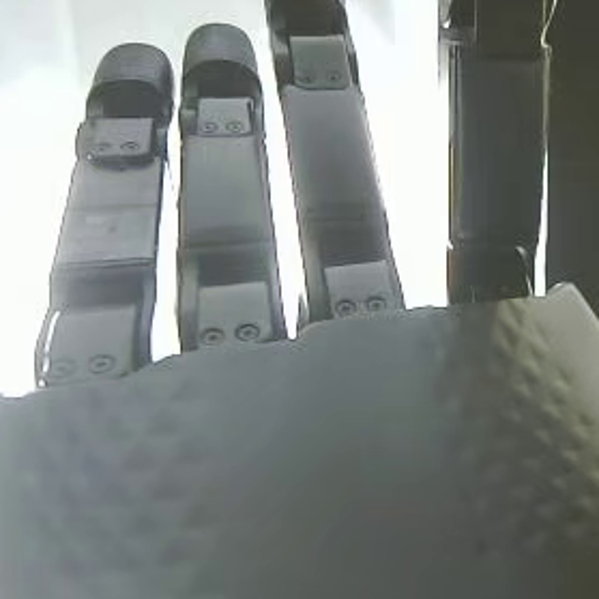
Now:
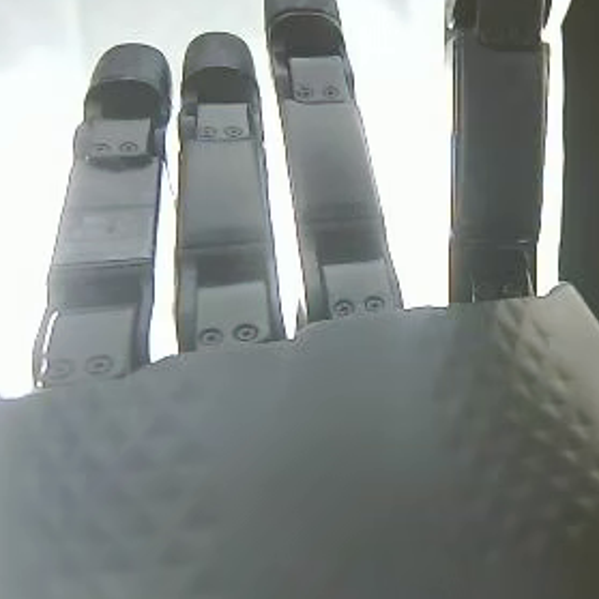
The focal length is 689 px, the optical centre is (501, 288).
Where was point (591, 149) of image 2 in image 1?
[575, 164]
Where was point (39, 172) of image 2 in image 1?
[34, 187]
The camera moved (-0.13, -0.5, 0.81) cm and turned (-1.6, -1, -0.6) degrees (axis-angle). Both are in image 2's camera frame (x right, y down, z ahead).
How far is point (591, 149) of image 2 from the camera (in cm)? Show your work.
Match in image 1: (575, 164)
Lens distortion: small
With the camera's turn undone = (575, 164) rotated by (1.6, 1, 0.6) degrees = (589, 145)
Disparity in y = 145 - 149 = -4 px, too small to triangulate
Depth ≈ 57.8 cm
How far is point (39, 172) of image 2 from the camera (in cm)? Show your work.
Match in image 1: (34, 187)
Lens distortion: too large to triangulate
Depth ≈ 28.7 cm
